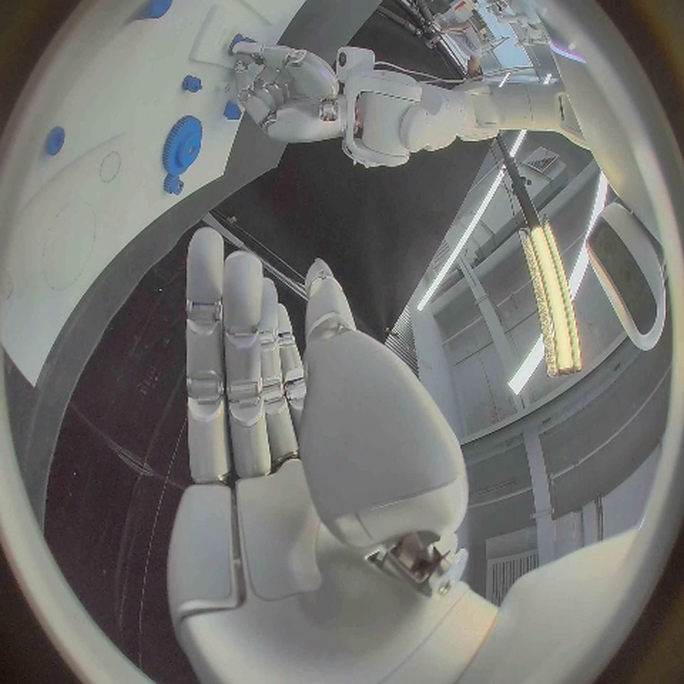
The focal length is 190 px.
distance camera point (170,423)
A: 1232 millimetres B: 501 millimetres C: 786 millimetres
B
Guess how far point (472,240) is from the lens.
A: 4845 millimetres B: 2806 millimetres
B
What's the distance to point (469,386) from the camera position?
A: 1011 millimetres B: 2178 millimetres C: 4692 millimetres
B
Quick one: depth of point (235,144)?
A: 142 millimetres B: 261 millimetres
B
From where this photo was taken, how far away is point (205,203)?
A: 289 millimetres B: 135 millimetres
A
Is the distance from the camera to point (185,214) greater than the distance to point (250,193)?
A: Yes B: No
B
